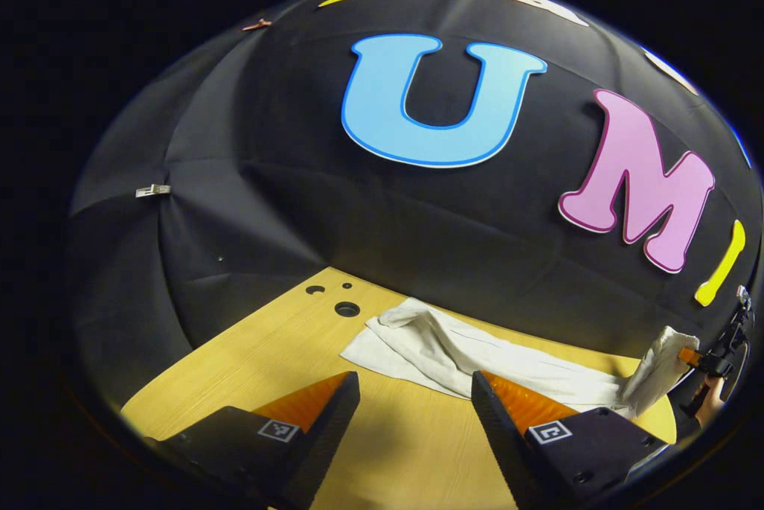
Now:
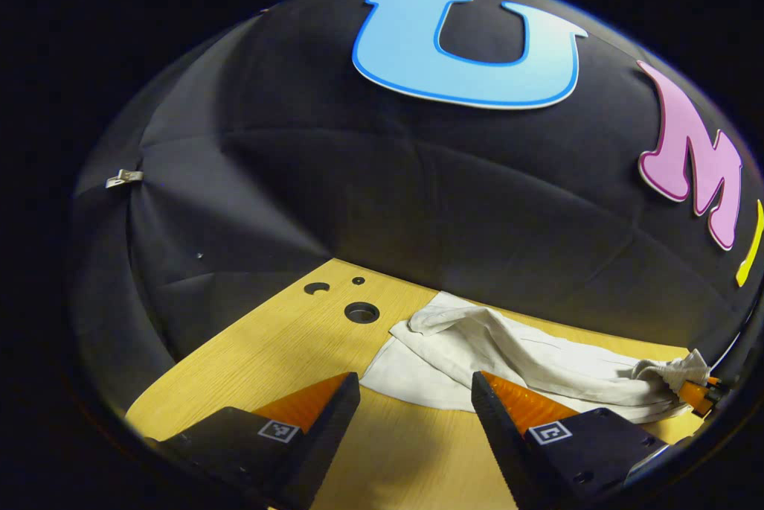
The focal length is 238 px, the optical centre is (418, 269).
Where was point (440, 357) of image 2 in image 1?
[398, 343]
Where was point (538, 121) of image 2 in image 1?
[475, 174]
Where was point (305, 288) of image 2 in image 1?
[306, 289]
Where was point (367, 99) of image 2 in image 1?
[352, 154]
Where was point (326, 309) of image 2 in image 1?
[320, 306]
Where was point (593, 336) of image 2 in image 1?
[539, 341]
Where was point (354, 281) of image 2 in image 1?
[344, 285]
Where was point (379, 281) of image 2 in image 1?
[362, 287]
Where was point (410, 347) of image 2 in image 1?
[379, 335]
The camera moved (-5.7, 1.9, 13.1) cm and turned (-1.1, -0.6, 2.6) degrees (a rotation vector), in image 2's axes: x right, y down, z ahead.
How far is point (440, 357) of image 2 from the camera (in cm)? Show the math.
Same point in image 1: (398, 343)
Lens distortion: too large to triangulate
Depth ~ 30.3 cm
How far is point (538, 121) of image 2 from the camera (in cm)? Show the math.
Same point in image 1: (475, 174)
Lens distortion: too large to triangulate
Depth ~ 19.5 cm
